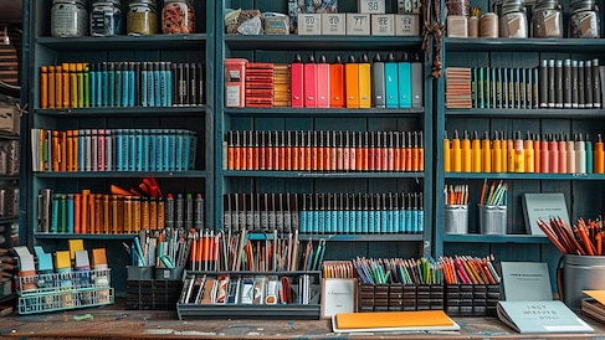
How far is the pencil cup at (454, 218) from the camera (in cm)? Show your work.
Opposite edges: (456, 205), (456, 234)
Actual size: about 13.9 cm
Size in the image = 234 - 205 = 29 px
Focal length: about 580 px
Distance = focal length * actual size / size in the image = 580 * 13.9 / 29 = 278.0 cm
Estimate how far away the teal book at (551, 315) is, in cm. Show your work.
Opposite edges: (496, 305), (593, 331)
Actual size: about 36.6 cm
Size in the image = sqrt((593 - 496)^2 + (331 - 305)^2) = 100 px
Distance = focal length * actual size / size in the image = 580 * 36.6 / 100 = 212.3 cm
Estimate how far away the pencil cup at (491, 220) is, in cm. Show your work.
Opposite edges: (493, 205), (493, 235)
Actual size: about 14.0 cm
Size in the image = 235 - 205 = 30 px
Distance = focal length * actual size / size in the image = 580 * 14.0 / 30 = 270.7 cm
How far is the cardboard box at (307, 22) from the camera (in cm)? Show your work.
Opposite edges: (297, 24), (321, 24)
Actual size: about 11.3 cm
Size in the image = 321 - 297 = 24 px
Distance = focal length * actual size / size in the image = 580 * 11.3 / 24 = 273.1 cm
